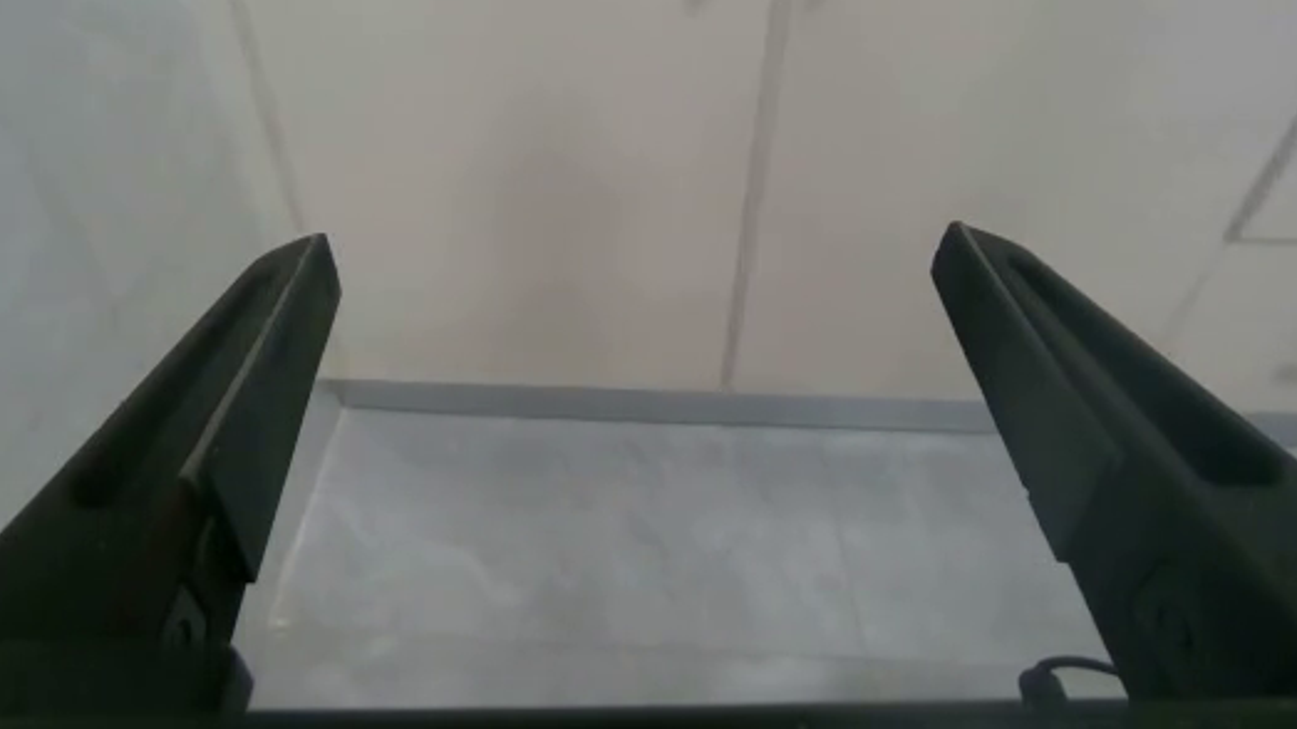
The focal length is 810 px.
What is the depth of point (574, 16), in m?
0.571
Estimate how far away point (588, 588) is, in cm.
76.9
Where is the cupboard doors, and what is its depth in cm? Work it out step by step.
Pixel: (531, 110)
Edges: (281, 112), (755, 112)
Apparent size = 755 - 281 = 474 px
Physical size: about 37.2 cm
Distance from the camera = focal length * physical size / apparent size = 810 * 37.2 / 474 = 63.6 cm
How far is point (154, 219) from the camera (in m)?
0.564
